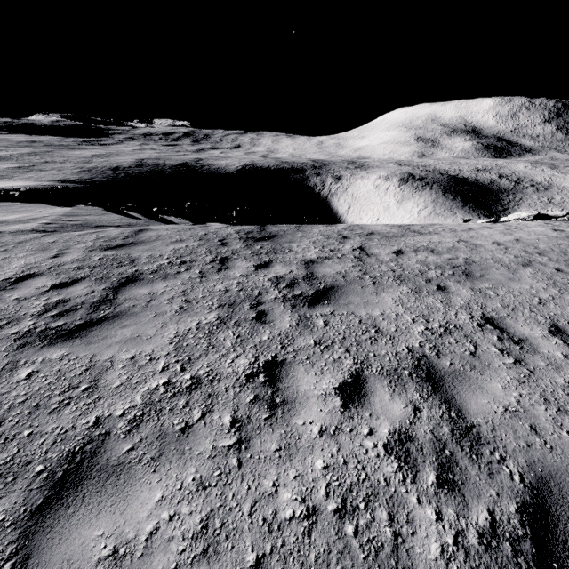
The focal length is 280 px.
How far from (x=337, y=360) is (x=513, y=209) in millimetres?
88038

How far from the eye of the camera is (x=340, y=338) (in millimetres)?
4504

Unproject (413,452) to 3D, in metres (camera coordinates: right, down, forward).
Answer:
(1.30, 1.69, 2.86)

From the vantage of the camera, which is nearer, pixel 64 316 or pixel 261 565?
pixel 261 565

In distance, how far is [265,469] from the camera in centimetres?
264

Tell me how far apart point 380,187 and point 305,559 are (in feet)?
287

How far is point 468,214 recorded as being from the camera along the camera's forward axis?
213ft

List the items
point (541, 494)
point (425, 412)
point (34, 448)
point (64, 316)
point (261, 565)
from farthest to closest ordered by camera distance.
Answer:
point (64, 316) > point (425, 412) > point (34, 448) > point (541, 494) > point (261, 565)

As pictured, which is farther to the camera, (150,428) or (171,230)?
(171,230)

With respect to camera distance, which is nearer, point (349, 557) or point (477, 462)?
point (349, 557)

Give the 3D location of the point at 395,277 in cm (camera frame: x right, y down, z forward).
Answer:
(261, -16, 670)

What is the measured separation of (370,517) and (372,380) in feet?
5.20

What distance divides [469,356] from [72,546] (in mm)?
4905

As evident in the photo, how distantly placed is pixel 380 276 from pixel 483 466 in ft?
14.5

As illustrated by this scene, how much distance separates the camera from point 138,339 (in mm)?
4270

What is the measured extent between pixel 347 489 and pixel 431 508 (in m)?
0.71

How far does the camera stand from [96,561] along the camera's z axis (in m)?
2.03

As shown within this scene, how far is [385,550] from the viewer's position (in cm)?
215

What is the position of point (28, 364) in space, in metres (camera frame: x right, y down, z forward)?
(-3.33, 1.05, 3.71)

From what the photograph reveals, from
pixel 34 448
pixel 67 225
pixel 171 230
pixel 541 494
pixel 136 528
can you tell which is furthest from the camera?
pixel 67 225

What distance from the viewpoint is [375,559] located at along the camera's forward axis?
2.10m

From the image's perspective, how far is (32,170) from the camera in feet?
236

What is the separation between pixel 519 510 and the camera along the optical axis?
2.43 m
